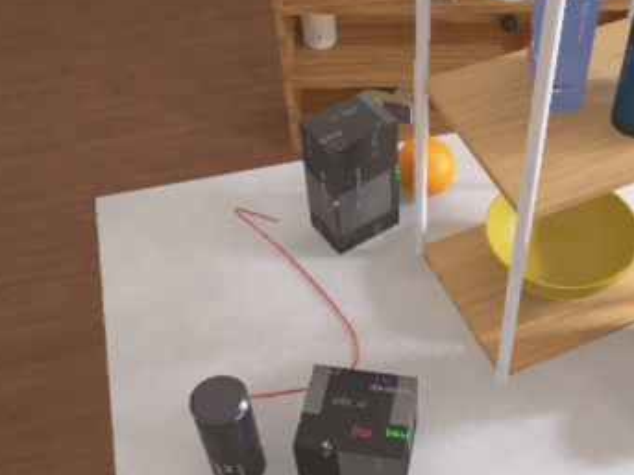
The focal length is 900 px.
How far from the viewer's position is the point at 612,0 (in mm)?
1947

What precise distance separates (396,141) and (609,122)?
0.259 m

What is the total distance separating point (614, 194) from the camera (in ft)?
3.361

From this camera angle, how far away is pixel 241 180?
119.6cm

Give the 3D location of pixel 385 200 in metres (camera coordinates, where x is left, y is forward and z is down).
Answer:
(-0.081, 1.077, -0.044)

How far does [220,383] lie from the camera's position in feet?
2.708

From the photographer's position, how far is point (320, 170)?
3.348 feet

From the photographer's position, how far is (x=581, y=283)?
1.018 metres

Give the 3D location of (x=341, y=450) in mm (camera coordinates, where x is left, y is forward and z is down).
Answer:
(-22, 824, 196)

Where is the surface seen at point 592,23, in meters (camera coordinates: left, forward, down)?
(-0.240, 0.784, -0.188)

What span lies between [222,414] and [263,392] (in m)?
0.172

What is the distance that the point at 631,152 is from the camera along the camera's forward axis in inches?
31.98

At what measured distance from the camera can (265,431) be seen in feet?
3.085

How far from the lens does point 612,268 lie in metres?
1.007
